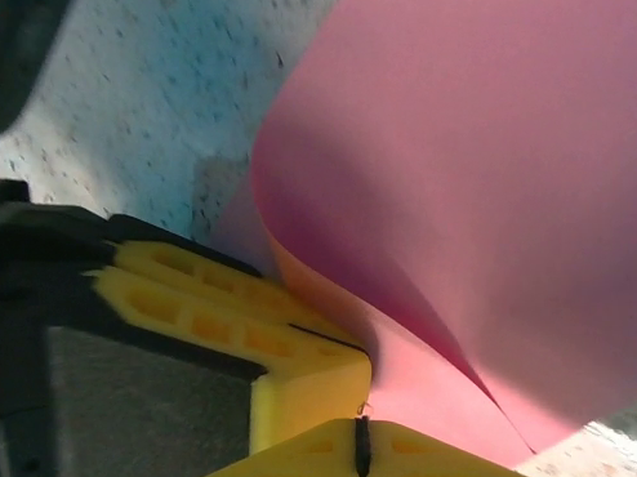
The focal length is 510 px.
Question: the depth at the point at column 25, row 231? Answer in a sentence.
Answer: From where the picture was taken, the point at column 25, row 231 is about 0.106 m away.

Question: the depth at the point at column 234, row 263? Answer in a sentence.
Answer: From where the picture was taken, the point at column 234, row 263 is about 0.131 m away.

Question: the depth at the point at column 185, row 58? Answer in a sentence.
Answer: From where the picture was taken, the point at column 185, row 58 is about 0.139 m away.

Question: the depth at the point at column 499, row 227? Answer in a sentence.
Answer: From where the picture was taken, the point at column 499, row 227 is about 0.096 m away.

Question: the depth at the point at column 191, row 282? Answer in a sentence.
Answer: From where the picture was taken, the point at column 191, row 282 is about 0.111 m away.

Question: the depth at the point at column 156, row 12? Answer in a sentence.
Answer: From where the picture was taken, the point at column 156, row 12 is about 0.142 m away.

